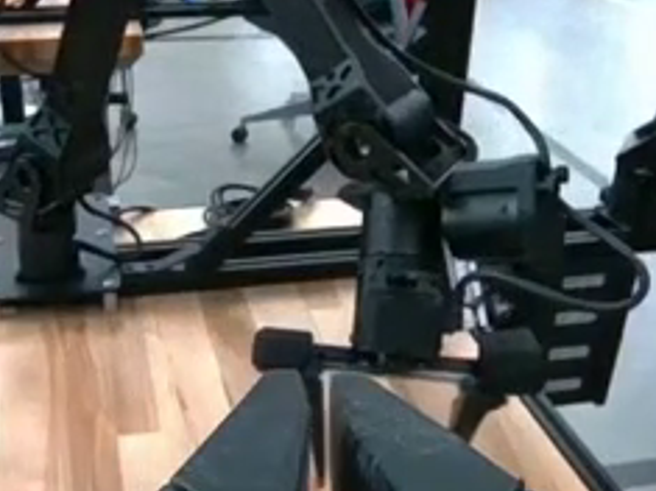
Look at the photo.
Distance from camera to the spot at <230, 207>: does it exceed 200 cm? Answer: no
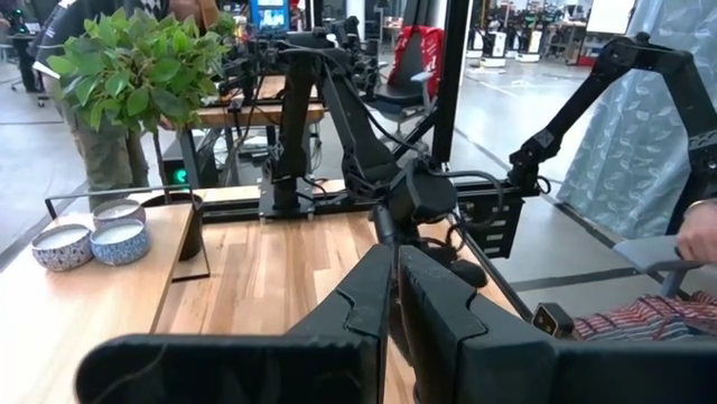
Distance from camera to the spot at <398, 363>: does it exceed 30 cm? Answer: yes
